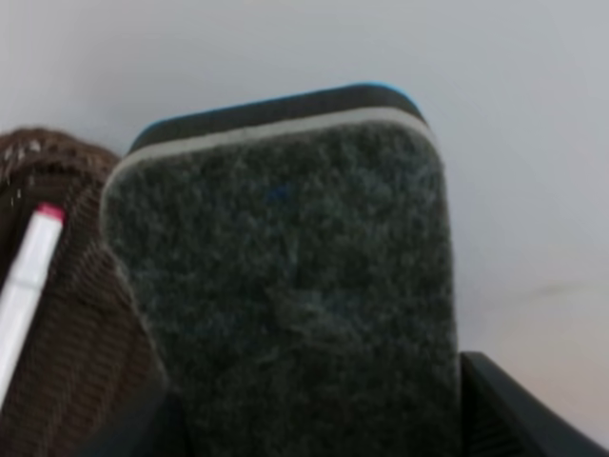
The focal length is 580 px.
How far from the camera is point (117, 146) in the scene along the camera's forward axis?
366mm

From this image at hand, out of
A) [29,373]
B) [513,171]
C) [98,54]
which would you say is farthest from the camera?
[513,171]

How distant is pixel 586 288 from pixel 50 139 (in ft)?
1.241

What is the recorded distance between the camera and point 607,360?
44.6 centimetres

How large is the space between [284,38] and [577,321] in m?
0.296

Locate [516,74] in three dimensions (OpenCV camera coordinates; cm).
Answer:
(14.2, -10.1, 39.1)

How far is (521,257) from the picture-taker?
41.9 centimetres

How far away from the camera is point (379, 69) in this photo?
0.383m

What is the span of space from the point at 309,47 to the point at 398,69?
60mm

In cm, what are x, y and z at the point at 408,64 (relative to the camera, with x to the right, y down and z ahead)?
(6.9, -10.6, 38.4)

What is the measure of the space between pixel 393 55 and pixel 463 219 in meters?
0.122

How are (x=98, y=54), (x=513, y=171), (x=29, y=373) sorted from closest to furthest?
(x=29, y=373)
(x=98, y=54)
(x=513, y=171)

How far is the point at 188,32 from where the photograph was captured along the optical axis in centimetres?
36.9

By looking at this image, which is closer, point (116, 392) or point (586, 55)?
point (116, 392)

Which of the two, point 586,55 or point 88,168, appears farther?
point 586,55

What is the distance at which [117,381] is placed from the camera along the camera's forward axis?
332mm

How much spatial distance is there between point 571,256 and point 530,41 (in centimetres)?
15.5

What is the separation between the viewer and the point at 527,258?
42.0 cm

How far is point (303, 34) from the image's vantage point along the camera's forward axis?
0.376 m

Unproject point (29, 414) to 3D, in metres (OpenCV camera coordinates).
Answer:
(-0.142, 0.098, 0.301)

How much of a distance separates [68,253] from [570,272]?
34.2cm

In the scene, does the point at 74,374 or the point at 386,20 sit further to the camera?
the point at 386,20

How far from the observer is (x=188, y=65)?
14.59 inches
